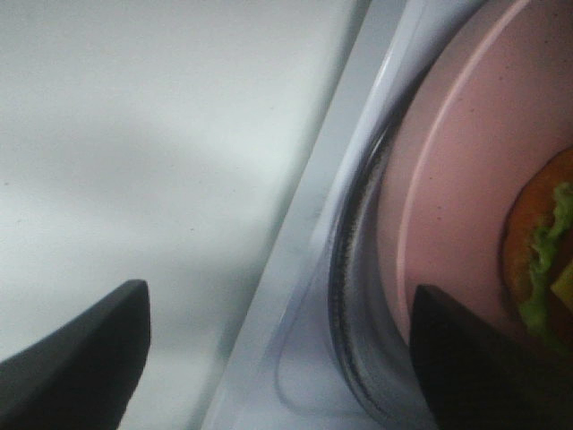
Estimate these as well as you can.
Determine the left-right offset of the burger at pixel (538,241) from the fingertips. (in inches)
right by 4.3 in
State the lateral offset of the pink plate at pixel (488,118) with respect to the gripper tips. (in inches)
right by 3.4 in
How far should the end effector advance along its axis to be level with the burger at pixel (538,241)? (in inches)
2.8 in
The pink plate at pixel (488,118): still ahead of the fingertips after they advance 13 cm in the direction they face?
no
